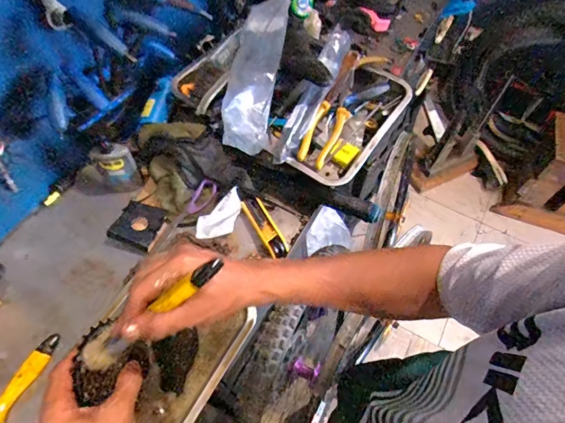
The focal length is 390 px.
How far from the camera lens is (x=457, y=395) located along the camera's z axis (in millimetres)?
310

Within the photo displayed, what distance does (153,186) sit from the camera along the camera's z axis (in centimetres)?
71.3

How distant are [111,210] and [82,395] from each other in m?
0.43

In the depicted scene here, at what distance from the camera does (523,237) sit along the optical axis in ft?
5.19

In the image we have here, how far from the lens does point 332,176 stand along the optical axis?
672 millimetres

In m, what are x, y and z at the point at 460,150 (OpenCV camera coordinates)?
(0.822, -0.280, 1.744)

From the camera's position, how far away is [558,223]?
1490 mm

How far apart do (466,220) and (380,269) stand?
1373mm

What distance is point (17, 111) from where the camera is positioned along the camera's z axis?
60.6cm

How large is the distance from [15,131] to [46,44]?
145mm

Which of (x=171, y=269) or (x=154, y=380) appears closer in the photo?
(x=171, y=269)

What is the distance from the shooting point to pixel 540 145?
1.73m

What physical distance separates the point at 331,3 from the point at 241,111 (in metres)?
0.55

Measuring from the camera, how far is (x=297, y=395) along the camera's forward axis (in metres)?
1.20

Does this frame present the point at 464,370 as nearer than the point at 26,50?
Yes

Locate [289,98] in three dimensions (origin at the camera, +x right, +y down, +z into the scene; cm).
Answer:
(1.4, -20.0, 68.5)

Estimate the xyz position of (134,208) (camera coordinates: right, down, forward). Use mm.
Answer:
(-250, -5, 678)

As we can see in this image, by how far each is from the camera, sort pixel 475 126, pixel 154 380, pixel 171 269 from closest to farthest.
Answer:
pixel 171 269 → pixel 154 380 → pixel 475 126

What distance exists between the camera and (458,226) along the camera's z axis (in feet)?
5.43

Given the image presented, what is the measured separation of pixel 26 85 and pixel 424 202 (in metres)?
1.49

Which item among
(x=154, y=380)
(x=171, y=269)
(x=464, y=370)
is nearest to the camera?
(x=464, y=370)

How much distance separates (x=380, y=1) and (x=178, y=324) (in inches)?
40.10

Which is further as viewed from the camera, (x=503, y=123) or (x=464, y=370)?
(x=503, y=123)
